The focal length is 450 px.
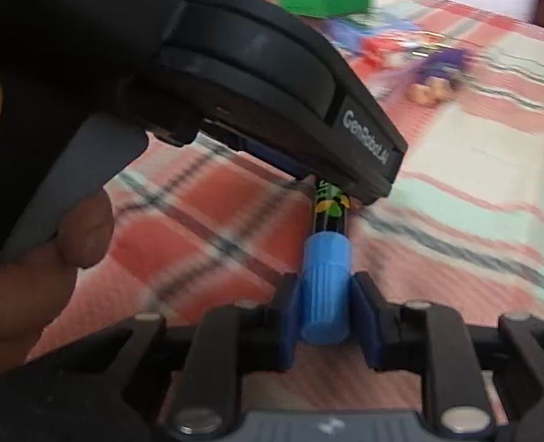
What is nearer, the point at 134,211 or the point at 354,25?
the point at 134,211

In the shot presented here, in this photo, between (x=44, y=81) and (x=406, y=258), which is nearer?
(x=44, y=81)

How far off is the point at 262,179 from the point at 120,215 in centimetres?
7.0

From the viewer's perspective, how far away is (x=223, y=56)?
75mm

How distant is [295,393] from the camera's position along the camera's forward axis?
13.6 cm

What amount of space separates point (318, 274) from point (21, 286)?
0.273 ft

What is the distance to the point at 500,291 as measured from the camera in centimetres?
15.4

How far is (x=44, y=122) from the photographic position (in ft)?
0.277

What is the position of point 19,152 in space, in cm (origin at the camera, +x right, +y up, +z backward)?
(-5.4, 1.3, -8.4)

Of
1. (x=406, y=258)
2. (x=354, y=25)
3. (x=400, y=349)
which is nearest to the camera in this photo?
(x=400, y=349)

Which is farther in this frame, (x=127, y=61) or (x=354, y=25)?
(x=354, y=25)

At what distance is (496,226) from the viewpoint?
17.9 centimetres

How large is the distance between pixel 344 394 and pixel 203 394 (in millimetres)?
81

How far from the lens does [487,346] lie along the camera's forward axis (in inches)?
3.29

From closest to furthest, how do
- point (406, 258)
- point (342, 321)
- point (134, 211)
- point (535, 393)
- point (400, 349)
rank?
point (535, 393) < point (400, 349) < point (342, 321) < point (406, 258) < point (134, 211)

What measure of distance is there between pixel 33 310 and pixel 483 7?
53.5cm

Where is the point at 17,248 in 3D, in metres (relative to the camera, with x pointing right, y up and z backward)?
(-0.062, -0.008, -0.098)

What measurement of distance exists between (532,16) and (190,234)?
0.446m

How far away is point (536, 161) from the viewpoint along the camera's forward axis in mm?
210

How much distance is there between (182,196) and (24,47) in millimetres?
143

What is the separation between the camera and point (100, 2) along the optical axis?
0.214 feet

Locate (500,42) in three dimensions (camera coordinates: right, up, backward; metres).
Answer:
(0.201, 0.158, -0.342)

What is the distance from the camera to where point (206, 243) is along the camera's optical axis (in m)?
0.187
